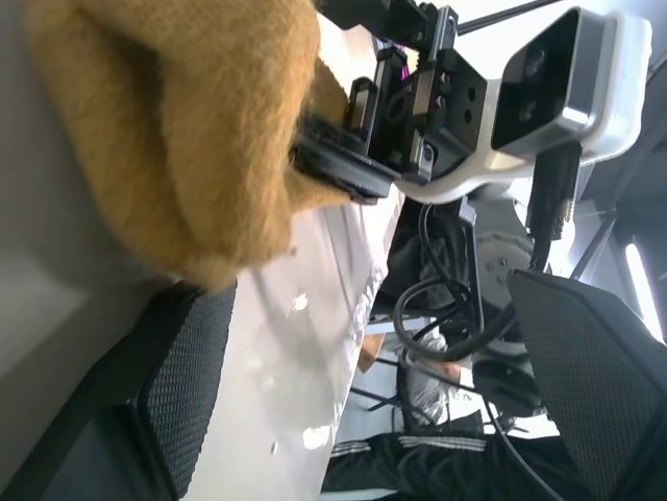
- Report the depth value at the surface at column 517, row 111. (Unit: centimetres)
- 14.5 cm
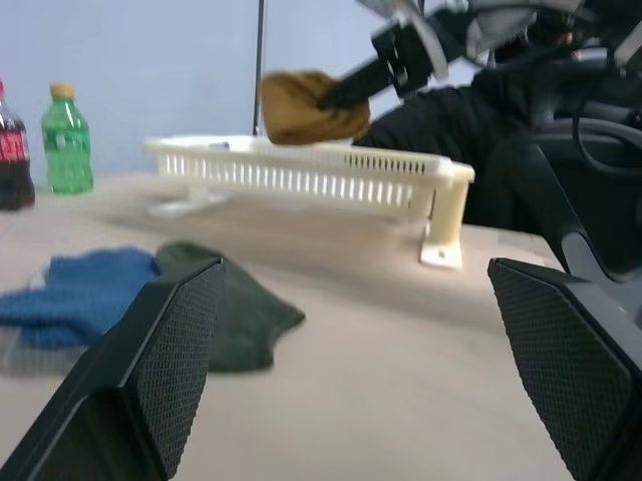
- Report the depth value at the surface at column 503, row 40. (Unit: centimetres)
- 29.8 cm
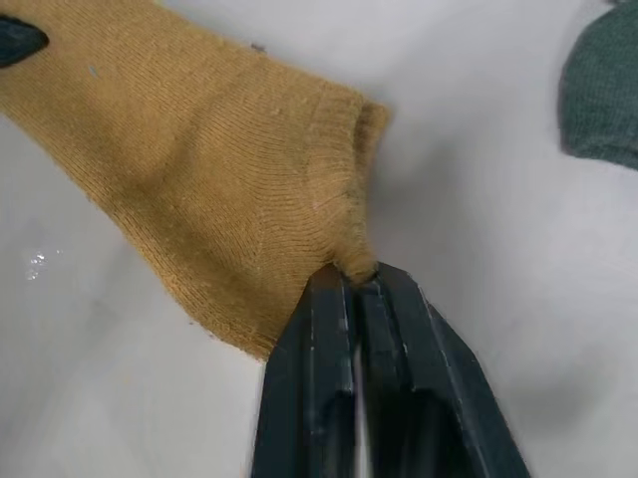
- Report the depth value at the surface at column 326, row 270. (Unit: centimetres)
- 8.5 cm
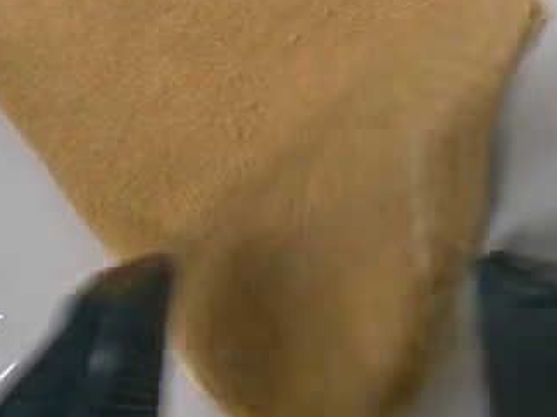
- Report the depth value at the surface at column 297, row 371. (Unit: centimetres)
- 10.2 cm
